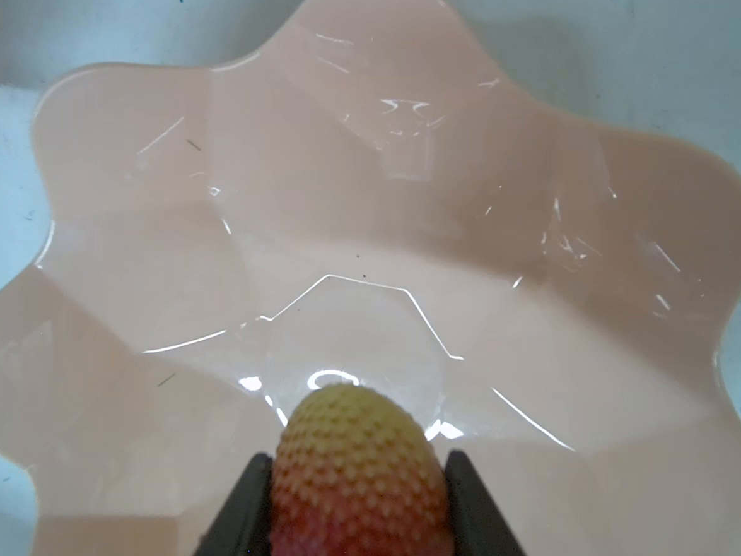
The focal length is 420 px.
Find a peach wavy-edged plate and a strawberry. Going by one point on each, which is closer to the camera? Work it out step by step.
Peach wavy-edged plate: at (549, 238), depth ≈ 14.0 cm
Strawberry: at (360, 517), depth ≈ 7.5 cm
Comparison: 7.5 < 14.0
Closer: strawberry
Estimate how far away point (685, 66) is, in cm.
16.0
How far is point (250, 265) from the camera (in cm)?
17.3
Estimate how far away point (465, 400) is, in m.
0.174
